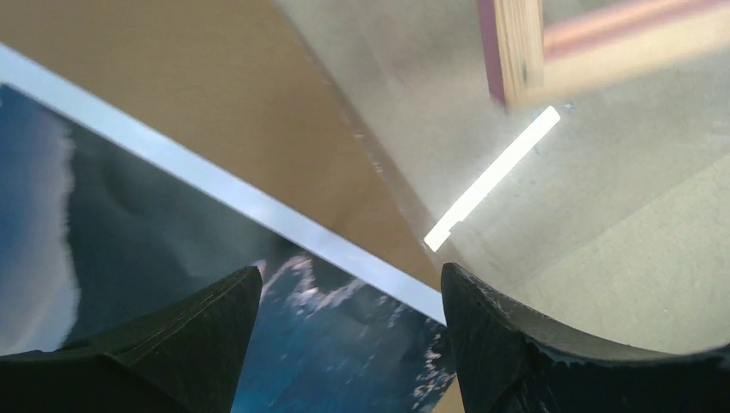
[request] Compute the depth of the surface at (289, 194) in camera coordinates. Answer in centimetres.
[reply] 21.1
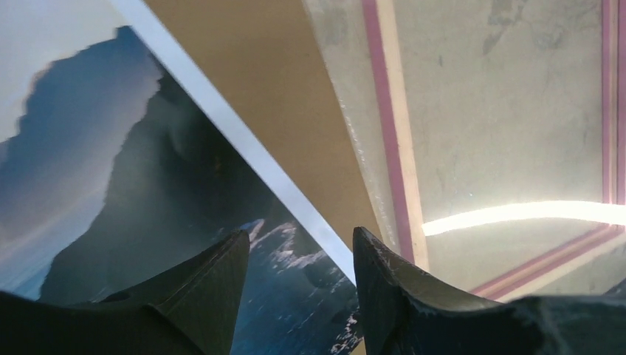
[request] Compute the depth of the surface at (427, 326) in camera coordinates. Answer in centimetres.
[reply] 5.3
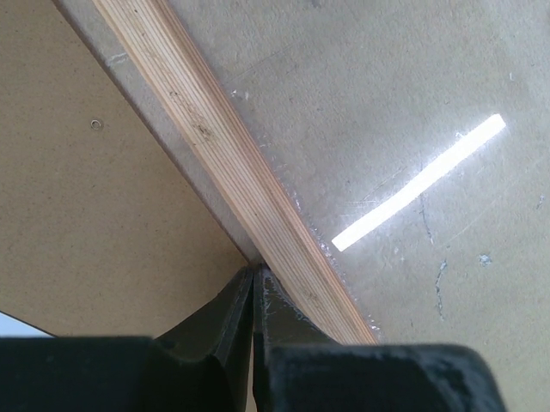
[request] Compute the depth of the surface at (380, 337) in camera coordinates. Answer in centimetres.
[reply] 16.8
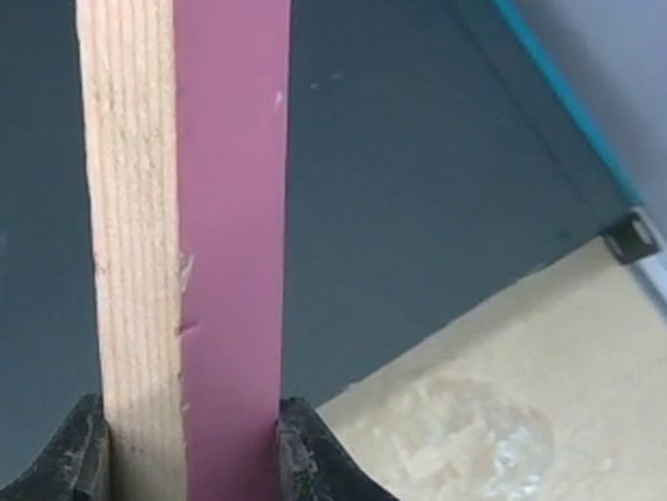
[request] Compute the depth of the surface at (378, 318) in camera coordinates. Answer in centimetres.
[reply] 38.6
